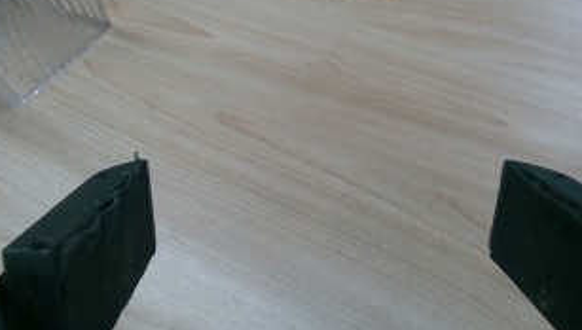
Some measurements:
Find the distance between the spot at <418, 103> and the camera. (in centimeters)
Depth: 22.5 cm.

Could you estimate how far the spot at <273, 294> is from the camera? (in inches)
Depth: 6.6 in.

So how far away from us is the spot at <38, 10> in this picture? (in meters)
0.204 m, roughly.

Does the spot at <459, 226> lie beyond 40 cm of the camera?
No

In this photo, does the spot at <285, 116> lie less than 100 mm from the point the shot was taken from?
No

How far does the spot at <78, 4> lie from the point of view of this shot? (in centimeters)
It's about 22.5 cm away.

